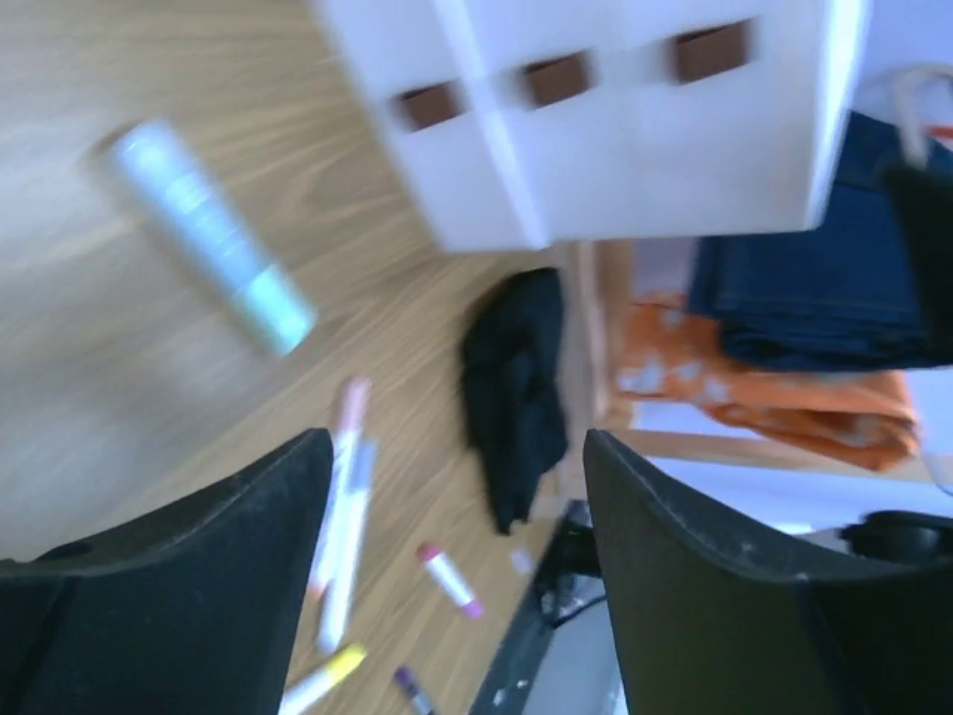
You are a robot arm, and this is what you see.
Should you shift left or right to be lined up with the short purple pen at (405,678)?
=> Left.
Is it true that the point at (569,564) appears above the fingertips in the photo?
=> No.
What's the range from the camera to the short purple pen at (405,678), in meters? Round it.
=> Roughly 0.42m.
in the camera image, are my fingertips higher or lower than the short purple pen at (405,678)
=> Higher.
